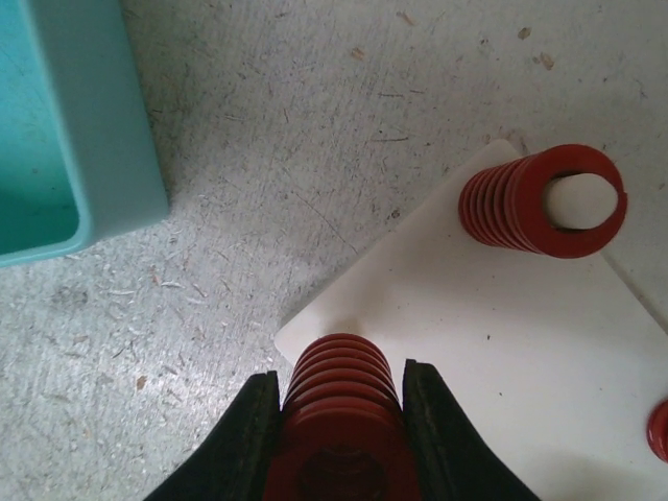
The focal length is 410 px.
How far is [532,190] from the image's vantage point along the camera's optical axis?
0.106 metres

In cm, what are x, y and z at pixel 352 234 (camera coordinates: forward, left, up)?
(17.1, -0.9, 0.6)

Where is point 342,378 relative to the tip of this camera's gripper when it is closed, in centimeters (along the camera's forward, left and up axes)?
(0.1, -0.2, 0.2)

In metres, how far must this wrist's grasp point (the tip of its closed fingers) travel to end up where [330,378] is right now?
0.003

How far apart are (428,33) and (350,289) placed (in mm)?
110

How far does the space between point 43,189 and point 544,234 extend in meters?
0.182

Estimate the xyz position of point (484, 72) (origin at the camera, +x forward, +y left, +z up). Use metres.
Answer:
(0.166, -0.064, 0.073)

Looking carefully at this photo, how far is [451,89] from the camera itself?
0.547ft

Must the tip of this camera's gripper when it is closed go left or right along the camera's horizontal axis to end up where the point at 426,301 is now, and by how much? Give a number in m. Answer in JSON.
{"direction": "right", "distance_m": 0.039}

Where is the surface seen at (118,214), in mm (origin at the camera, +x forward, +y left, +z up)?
(115, 61, 10)

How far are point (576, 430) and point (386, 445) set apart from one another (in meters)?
0.126

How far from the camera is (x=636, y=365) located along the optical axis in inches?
6.46

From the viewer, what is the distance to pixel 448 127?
0.551 feet

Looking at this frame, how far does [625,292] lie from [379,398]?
0.443 feet

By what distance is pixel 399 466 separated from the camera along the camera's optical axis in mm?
83

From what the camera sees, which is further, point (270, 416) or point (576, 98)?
point (576, 98)

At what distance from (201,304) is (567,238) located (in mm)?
137

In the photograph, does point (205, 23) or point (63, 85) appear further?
point (205, 23)

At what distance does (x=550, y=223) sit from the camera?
107mm

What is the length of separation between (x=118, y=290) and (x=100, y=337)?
0.022 m

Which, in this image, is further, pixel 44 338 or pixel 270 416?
pixel 44 338

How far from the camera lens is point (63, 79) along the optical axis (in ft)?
0.326

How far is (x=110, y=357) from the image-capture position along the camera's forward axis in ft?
0.568

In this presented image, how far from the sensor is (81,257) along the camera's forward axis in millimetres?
169

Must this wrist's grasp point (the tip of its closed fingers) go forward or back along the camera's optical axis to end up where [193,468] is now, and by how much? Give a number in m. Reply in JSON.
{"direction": "back", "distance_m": 0.041}
